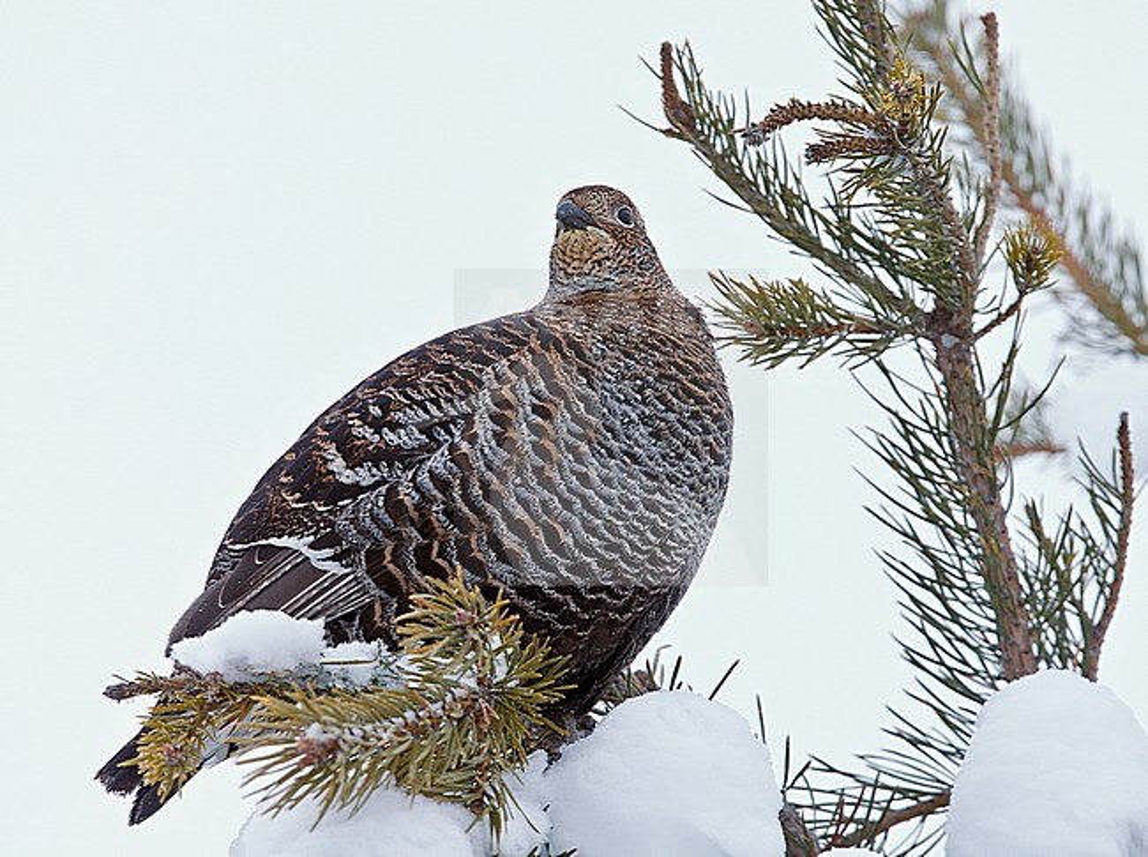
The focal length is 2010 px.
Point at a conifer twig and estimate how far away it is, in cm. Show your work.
Pixel: (1120, 545)
Edges: (1095, 679), (1127, 417)
Apparent span = √((1127 - 1095)² + (679 - 417)²) = 264 px
Real span ≈ 12.5 cm
Distance = focal length · real span / apparent span = 2010 · 12.5 / 264 = 95.2 cm
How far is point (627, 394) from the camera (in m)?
0.934
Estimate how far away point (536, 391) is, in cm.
91.6
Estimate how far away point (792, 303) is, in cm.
96.5
